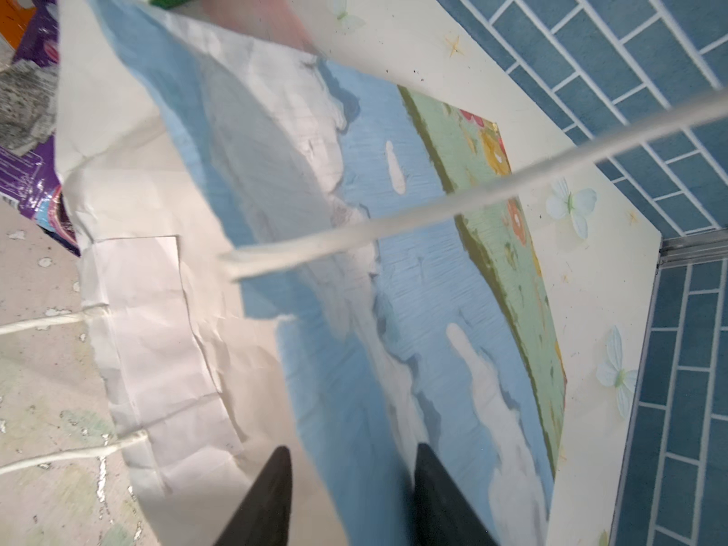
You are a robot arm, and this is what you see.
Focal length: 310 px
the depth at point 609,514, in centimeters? 41.4
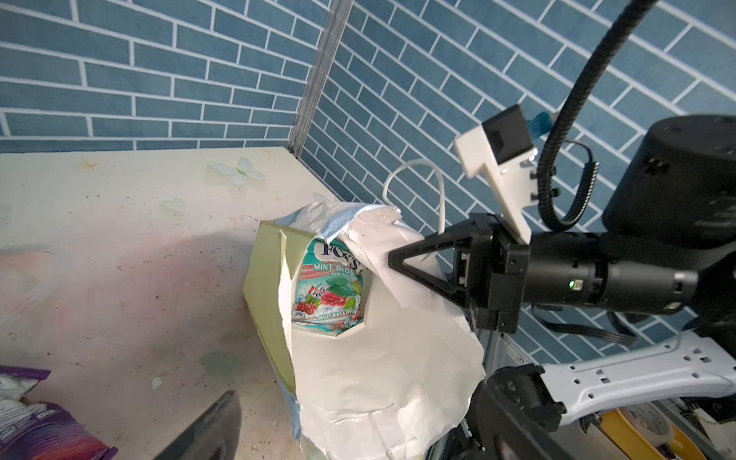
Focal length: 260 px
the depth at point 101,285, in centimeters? 31.5
